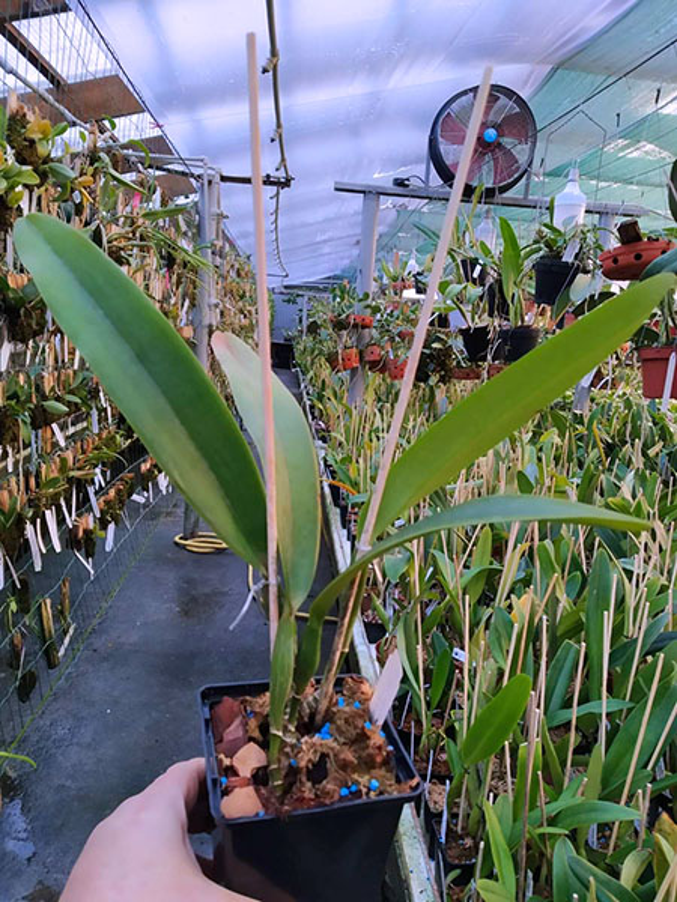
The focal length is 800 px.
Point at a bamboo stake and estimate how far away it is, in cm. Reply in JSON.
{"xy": [265, 334], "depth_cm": 40.9}
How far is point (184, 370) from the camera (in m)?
0.45
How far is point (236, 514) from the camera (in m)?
0.47
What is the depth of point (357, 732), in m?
0.50
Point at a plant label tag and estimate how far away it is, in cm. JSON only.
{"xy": [387, 689], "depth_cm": 50.3}
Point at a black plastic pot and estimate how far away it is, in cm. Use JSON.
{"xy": [304, 835], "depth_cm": 46.4}
